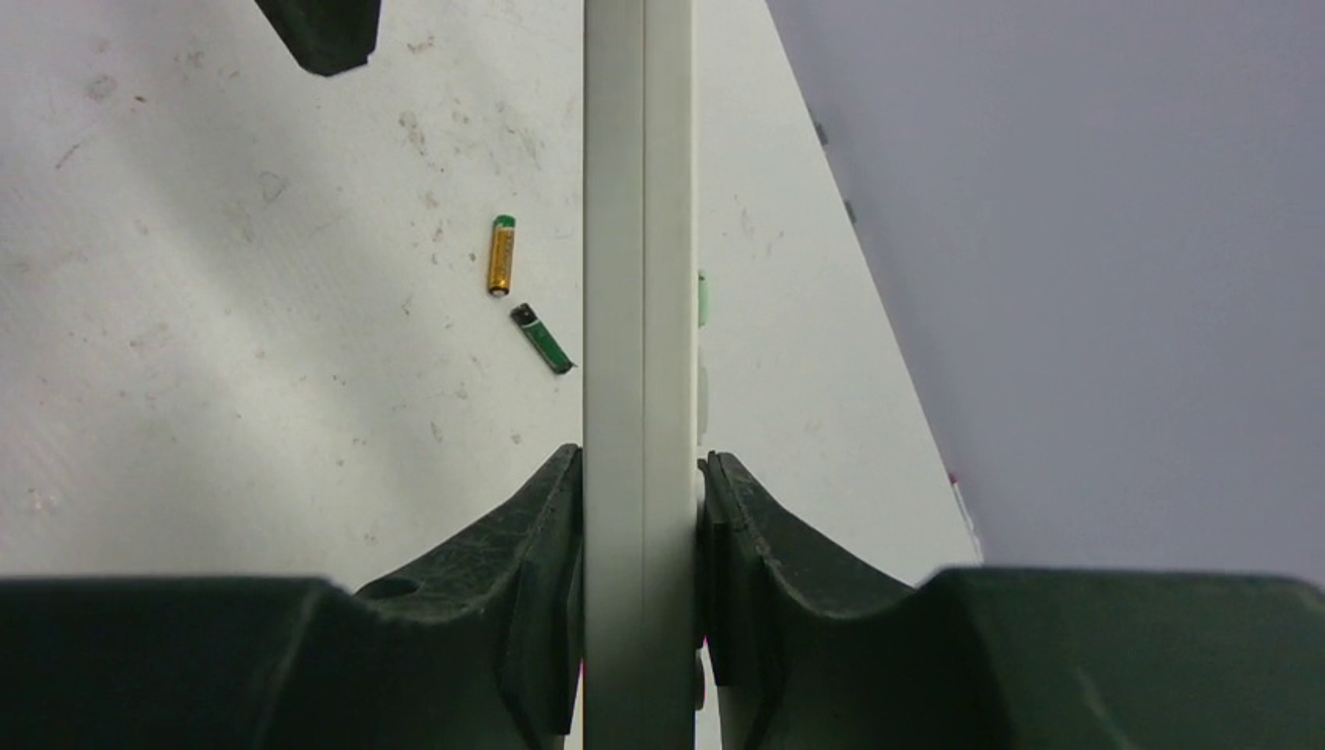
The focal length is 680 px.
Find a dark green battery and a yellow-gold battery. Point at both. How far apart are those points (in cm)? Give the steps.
Dark green battery: pixel (532, 327), depth ≈ 35.6 cm
Yellow-gold battery: pixel (503, 227), depth ≈ 35.3 cm
Gap in the image plane ≈ 5.4 cm
Depth gap = 35.6 − 35.3 = 0.3 cm
Straight-line distance = √(gap in the image plane² + depth gap²) = √(5.4² + 0.3²) = 5.4 cm
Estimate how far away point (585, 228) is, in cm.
11.0
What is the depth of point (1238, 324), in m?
0.60
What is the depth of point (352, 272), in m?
0.29
